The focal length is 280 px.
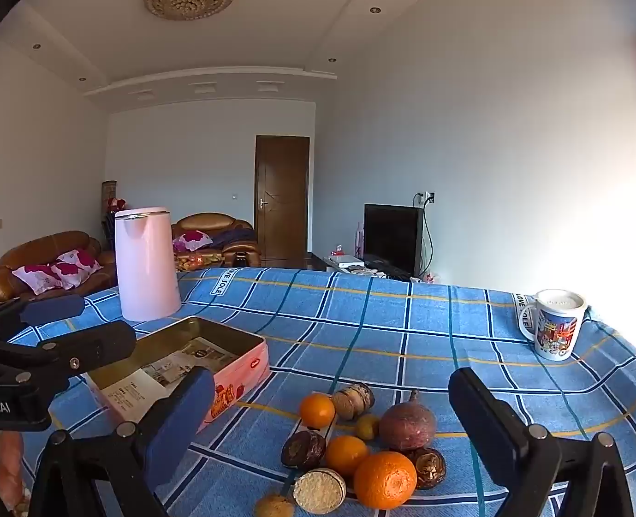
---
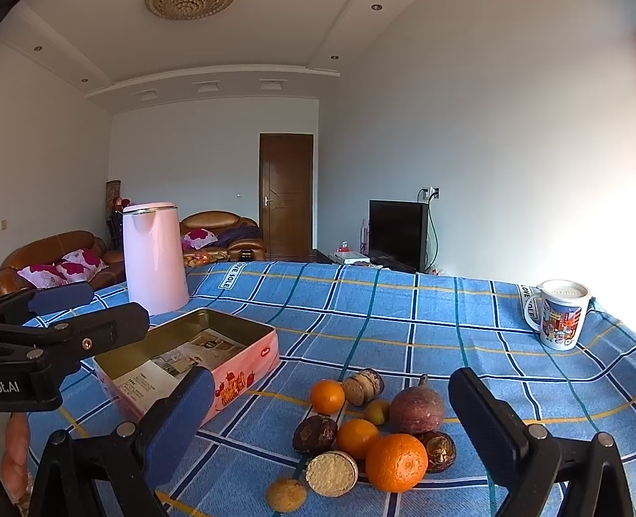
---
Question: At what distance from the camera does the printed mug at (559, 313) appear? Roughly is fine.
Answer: 12 inches

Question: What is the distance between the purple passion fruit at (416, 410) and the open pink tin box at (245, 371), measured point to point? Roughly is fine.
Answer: 7 inches

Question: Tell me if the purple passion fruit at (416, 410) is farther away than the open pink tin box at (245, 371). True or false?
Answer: false

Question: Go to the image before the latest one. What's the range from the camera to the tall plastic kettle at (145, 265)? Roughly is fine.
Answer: 19 inches

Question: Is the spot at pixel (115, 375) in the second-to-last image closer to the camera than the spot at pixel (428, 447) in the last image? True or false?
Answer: false

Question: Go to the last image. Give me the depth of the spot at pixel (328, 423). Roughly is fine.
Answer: 8 inches

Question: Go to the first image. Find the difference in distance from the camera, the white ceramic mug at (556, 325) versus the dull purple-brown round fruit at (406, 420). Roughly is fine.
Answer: 4 inches

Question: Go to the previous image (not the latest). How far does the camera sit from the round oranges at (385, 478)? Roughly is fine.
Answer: 6 inches

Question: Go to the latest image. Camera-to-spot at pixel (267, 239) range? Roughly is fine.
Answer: 183 inches

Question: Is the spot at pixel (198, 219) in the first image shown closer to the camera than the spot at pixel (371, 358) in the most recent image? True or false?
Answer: false

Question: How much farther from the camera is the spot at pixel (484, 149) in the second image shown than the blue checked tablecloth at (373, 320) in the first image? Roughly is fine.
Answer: 31 inches

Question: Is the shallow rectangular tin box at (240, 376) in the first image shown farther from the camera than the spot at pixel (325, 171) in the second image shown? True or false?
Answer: false

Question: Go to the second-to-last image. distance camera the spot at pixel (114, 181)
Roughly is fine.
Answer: 142 inches

